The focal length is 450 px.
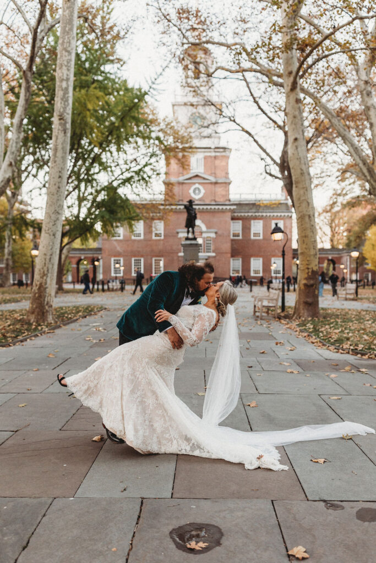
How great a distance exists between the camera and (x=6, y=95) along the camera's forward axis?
78.8 ft

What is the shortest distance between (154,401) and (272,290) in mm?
12780

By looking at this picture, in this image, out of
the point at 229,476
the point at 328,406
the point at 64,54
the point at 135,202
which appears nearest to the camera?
the point at 229,476

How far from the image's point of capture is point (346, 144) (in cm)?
1482

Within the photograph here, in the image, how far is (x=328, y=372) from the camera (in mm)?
6949

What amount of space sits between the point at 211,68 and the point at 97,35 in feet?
15.0

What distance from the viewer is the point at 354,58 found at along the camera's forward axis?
11945mm

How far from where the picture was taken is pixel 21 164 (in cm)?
2469

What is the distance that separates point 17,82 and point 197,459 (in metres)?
19.4

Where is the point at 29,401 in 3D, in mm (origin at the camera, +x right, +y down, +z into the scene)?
(-1869, 1411, 5316)

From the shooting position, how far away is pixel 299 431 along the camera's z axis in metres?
4.21

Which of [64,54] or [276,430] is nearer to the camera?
[276,430]

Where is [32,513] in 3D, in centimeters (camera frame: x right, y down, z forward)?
(-94, 142, 274)

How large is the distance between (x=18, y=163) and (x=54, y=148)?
1316cm

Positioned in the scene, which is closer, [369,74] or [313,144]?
[369,74]

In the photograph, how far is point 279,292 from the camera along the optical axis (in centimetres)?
1530

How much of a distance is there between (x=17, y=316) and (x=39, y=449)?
35.2ft

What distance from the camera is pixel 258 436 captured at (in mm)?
4043

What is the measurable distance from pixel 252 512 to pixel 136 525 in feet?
2.35

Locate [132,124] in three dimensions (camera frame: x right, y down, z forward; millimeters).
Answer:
(-2851, -8140, 23359)

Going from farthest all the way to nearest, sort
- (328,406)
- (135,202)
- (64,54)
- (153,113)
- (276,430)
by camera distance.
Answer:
(135,202), (153,113), (64,54), (328,406), (276,430)

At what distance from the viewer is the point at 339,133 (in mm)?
14641

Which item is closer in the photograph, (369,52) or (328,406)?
(328,406)
